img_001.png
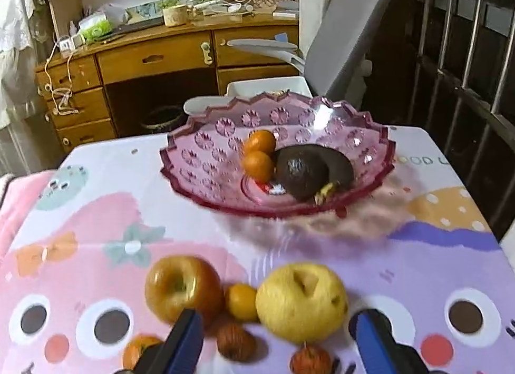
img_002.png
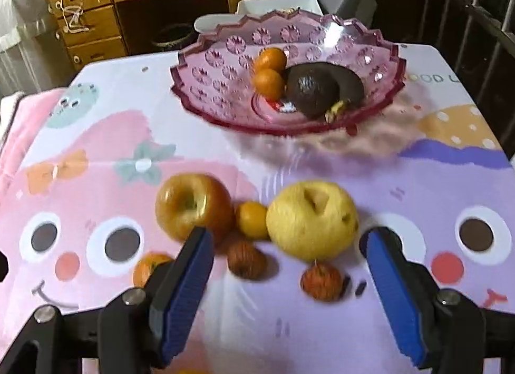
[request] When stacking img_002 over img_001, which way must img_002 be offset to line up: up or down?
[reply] down
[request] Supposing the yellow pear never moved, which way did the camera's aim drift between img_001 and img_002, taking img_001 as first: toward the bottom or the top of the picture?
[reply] the bottom
